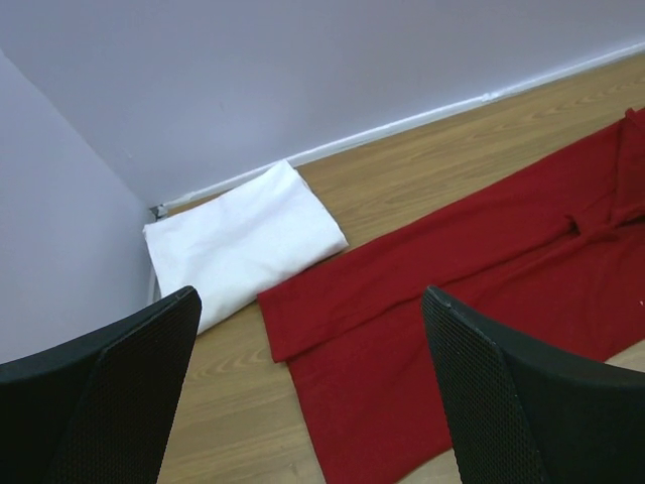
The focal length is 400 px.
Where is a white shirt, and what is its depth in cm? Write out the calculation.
Location: (242, 242)
Edge pixels: (158, 288), (315, 195)
Span in the image = √((315 − 158)² + (288 − 195)²) = 182 px
Real span ≈ 24.7 cm
Depth = focal length × real span / span in the image = 400 × 24.7 / 182 = 54.3 cm
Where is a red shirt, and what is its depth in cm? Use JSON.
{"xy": [514, 300], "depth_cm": 42.2}
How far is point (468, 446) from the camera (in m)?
0.105
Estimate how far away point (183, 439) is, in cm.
43.1
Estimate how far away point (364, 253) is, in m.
0.508
